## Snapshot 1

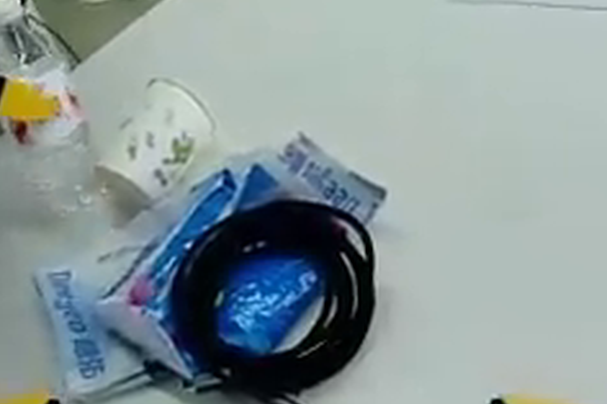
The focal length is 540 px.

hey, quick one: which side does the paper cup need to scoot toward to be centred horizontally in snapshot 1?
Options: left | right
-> right
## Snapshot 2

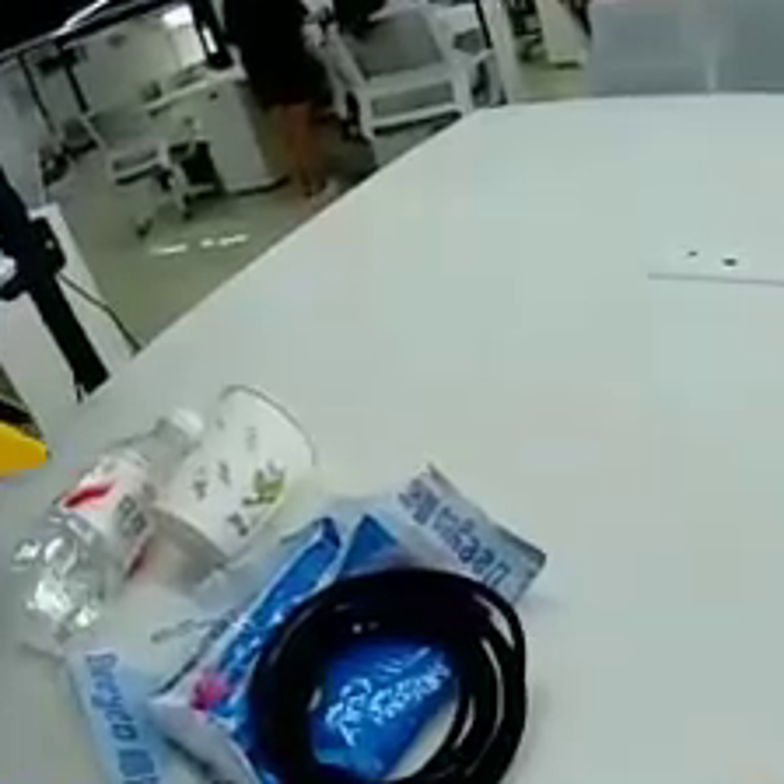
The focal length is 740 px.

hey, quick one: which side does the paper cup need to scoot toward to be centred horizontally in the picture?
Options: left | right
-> right
